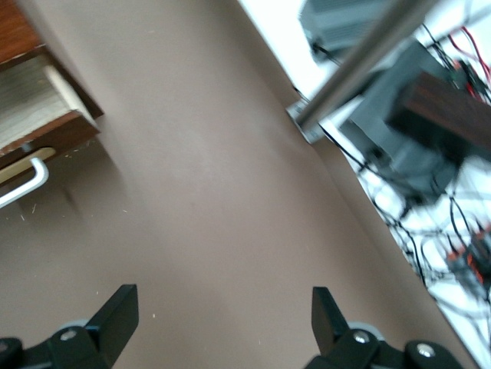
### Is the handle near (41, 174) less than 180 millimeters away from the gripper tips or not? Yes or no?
No.

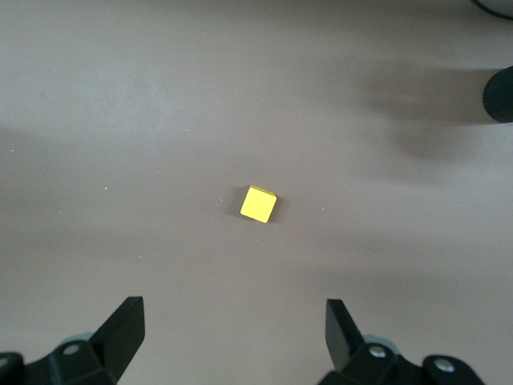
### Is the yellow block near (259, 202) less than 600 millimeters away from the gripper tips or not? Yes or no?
Yes.

